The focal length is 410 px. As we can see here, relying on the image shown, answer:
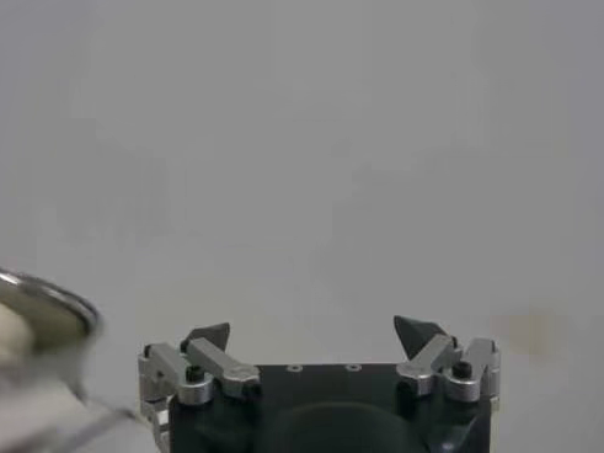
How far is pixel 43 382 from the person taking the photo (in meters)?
0.28

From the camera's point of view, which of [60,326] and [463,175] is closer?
[60,326]

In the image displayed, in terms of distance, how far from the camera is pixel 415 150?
0.58m

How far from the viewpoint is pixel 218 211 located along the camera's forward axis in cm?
66.8

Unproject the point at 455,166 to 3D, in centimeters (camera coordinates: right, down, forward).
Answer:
(21.2, -8.2, 56.2)

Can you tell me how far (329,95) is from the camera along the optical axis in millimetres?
625

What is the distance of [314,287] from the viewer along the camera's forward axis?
598 millimetres

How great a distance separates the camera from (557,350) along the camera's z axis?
0.52 m

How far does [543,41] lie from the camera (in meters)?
0.54

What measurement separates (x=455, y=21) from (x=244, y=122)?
34.7cm

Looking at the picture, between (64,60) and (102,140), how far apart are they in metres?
0.20

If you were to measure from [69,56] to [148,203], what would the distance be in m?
0.35

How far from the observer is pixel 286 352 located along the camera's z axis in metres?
0.59

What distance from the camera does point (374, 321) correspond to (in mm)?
566

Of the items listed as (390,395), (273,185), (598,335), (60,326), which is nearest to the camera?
(390,395)

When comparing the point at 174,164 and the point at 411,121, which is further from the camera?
the point at 174,164

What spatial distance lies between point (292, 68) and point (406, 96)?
0.19 m

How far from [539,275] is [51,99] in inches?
35.01

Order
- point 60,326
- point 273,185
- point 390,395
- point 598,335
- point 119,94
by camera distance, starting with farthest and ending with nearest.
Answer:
point 119,94 > point 273,185 > point 598,335 > point 60,326 > point 390,395

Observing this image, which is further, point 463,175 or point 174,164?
point 174,164

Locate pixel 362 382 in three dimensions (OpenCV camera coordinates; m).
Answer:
(0.023, 0.059, 0.153)

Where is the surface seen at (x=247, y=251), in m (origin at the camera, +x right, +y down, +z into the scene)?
(-0.086, 0.040, 0.644)

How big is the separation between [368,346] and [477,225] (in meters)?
0.22
